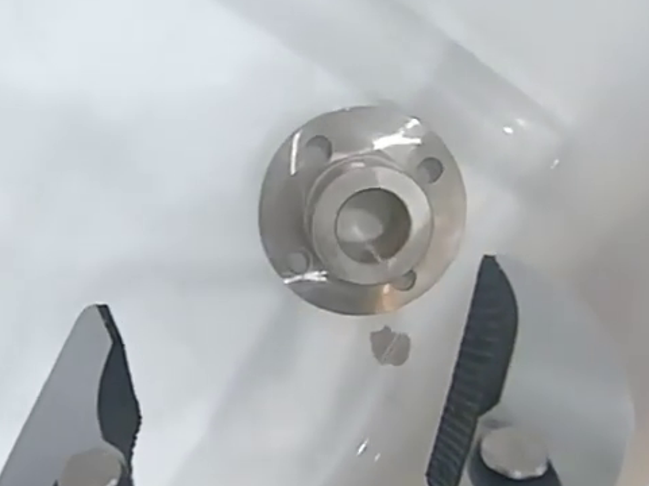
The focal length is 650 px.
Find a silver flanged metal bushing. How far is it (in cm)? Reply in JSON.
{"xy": [364, 192], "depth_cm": 17.4}
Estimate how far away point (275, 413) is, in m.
0.208
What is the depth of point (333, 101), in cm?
17.8
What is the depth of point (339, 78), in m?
0.177
